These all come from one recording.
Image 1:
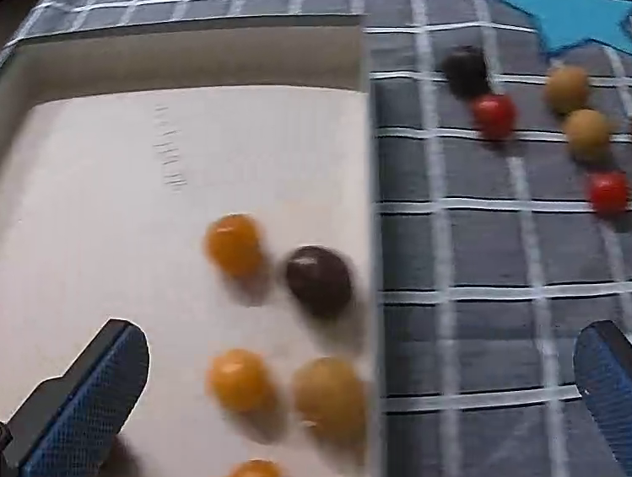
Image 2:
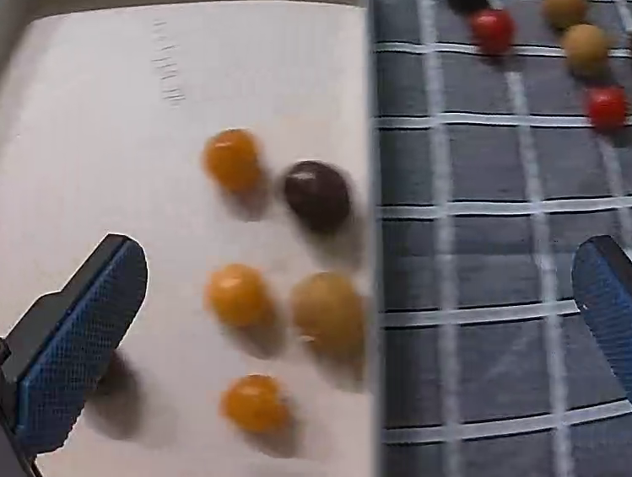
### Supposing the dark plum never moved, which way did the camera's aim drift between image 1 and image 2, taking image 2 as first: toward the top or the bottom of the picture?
the top

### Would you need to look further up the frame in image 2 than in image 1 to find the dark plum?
yes

